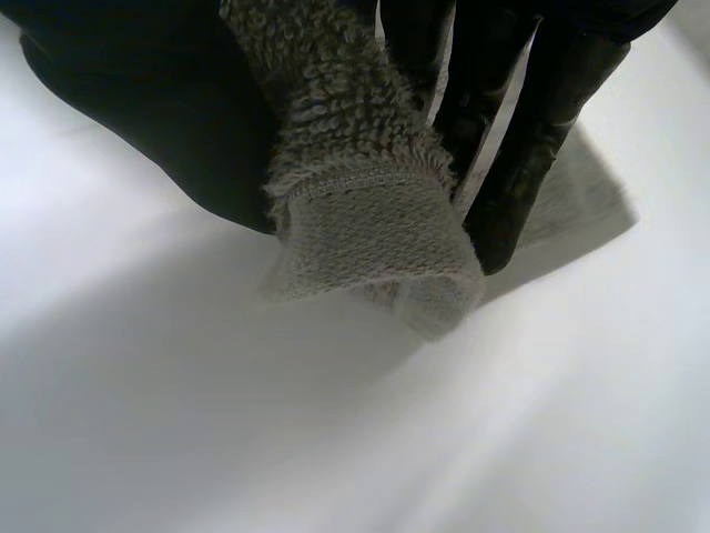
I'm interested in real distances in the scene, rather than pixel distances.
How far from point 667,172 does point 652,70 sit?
0.474ft

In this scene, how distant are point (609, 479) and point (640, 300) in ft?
0.369

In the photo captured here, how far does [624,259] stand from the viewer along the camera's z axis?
0.903 ft

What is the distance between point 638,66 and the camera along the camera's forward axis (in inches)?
16.37

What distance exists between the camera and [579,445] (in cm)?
21.0

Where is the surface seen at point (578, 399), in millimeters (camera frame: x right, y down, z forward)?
(115, 69, 220)

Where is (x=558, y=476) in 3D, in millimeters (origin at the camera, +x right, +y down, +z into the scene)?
(96, 99, 200)

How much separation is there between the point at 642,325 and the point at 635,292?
0.070 feet

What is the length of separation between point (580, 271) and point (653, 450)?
0.330 ft

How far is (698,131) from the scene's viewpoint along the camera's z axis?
405 mm

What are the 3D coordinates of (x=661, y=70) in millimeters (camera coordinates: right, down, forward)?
(309, -191, 430)

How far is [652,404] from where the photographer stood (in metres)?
0.239

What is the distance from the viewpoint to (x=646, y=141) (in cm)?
35.2

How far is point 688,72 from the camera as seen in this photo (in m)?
0.454

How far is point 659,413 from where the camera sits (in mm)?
239

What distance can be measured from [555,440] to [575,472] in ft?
0.057

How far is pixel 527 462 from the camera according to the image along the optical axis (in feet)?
0.644

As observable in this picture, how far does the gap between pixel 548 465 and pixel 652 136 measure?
0.303 metres
